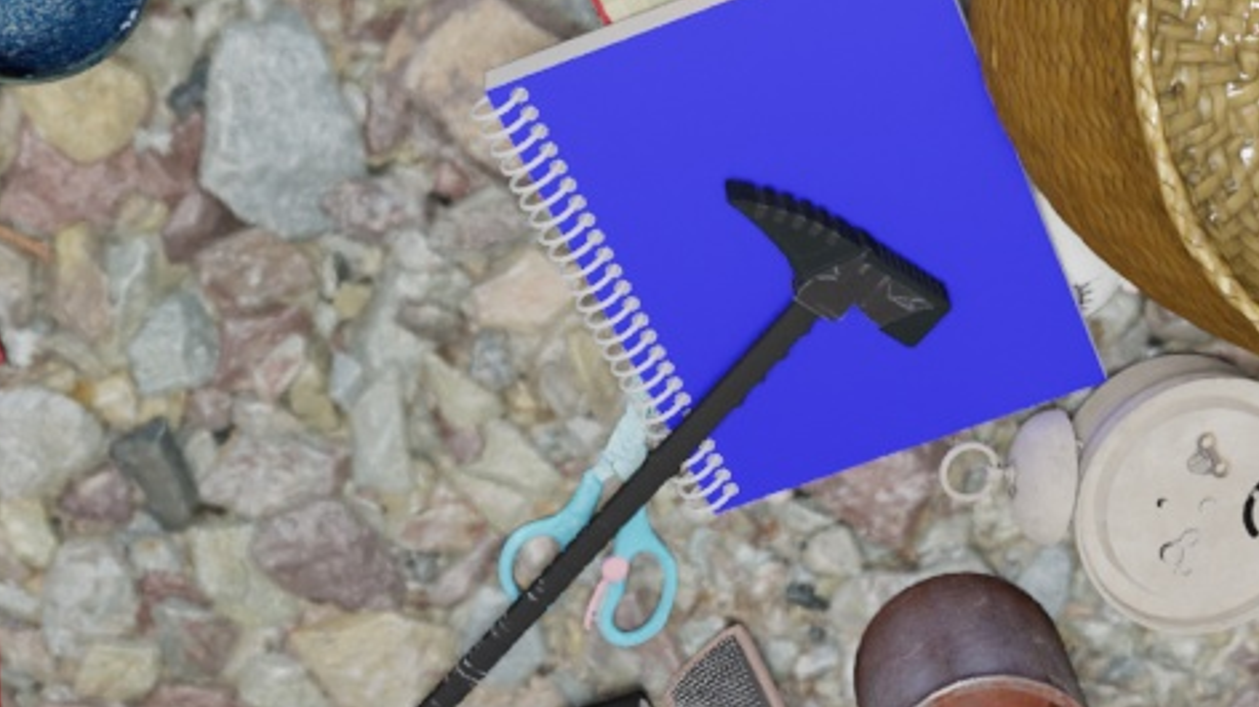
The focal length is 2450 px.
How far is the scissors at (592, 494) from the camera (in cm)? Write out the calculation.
Edges: (629, 389), (629, 648)
True size parallel to the image plane ≈ 10.2 cm
Apparent size = 648 - 389 = 259 px
Distance = focal length * true size / apparent size = 2450 * 10.2 / 259 = 96.5 cm
